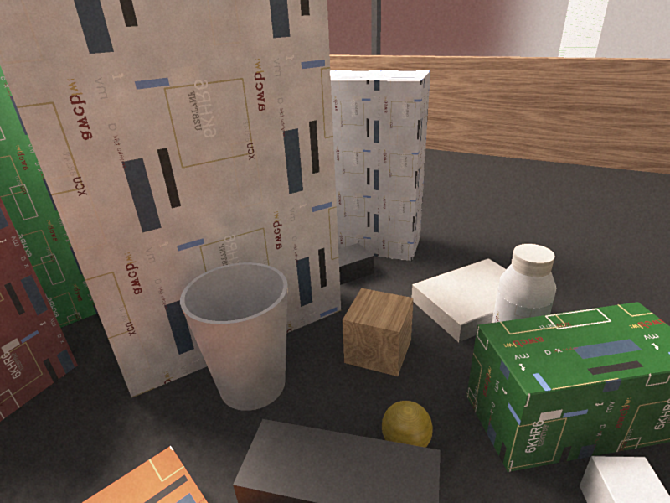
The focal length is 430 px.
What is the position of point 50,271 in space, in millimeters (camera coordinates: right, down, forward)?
(-272, 19, 415)

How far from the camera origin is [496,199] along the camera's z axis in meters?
0.670

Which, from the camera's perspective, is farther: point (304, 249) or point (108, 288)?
point (304, 249)

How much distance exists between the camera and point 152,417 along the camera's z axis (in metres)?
0.339

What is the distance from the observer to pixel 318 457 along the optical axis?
234 millimetres

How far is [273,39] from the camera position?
0.982ft

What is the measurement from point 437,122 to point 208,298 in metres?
0.684

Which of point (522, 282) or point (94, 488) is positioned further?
point (522, 282)

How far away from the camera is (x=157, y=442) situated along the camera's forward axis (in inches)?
12.58

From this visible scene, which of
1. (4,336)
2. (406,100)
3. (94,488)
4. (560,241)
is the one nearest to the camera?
(94,488)

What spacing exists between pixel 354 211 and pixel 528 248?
215 millimetres

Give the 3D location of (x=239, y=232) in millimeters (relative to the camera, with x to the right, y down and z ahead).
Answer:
(-76, -15, 347)

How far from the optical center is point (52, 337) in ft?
1.199

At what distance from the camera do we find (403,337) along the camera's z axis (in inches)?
14.21

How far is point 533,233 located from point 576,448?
34.0cm

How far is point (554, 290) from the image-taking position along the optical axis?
0.349 m

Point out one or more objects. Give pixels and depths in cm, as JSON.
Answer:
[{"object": "block", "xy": [354, 263], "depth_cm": 48.3}, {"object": "box", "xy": [461, 298], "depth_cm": 42.0}, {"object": "ball", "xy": [407, 424], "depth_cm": 28.6}]

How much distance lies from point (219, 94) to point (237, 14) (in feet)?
0.167
